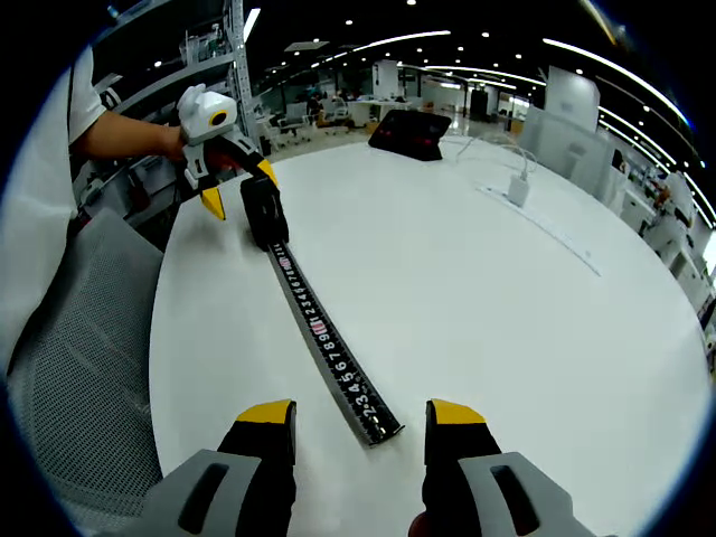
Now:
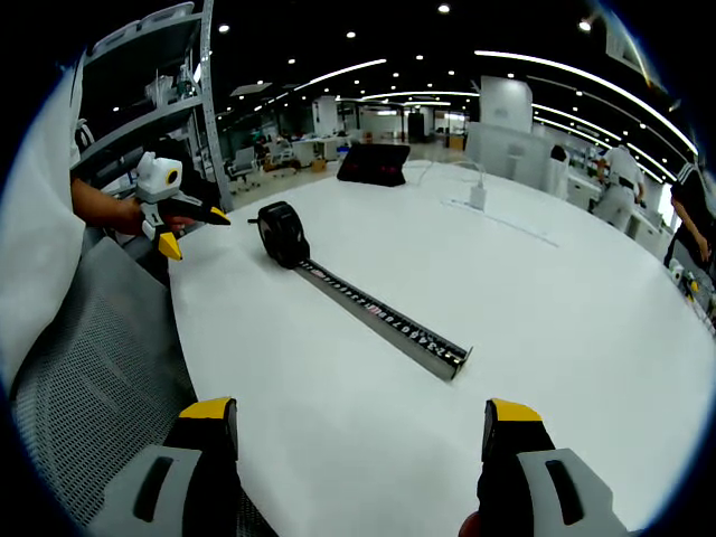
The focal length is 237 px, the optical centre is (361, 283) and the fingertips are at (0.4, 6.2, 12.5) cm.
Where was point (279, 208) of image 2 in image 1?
[262, 181]
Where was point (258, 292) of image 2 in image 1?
[228, 274]
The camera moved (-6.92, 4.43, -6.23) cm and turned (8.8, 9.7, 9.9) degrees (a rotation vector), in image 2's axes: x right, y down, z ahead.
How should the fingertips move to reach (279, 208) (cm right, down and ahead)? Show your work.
Same point in image 1: (262, 181)
Lens distortion: too large to triangulate
Estimated depth: about 29.9 cm
Right of the camera: about -11.2 cm
Down from the camera: about -10.2 cm
Offset = (right, down, depth) - fingertips = (-11.2, -10.2, 29.9) - (0.4, 6.2, 12.5) = (-11.6, -16.4, 17.4) cm
Between the fingers? no
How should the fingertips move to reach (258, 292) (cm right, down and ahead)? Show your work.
Same point in image 1: (228, 274)
Lens distortion: too large to triangulate
Estimated depth: about 28.6 cm
Right of the camera: about -13.2 cm
Down from the camera: about 1.2 cm
Offset = (right, down, depth) - fingertips = (-13.2, 1.2, 28.6) - (0.4, 6.2, 12.5) = (-13.6, -5.0, 16.1) cm
Between the fingers? no
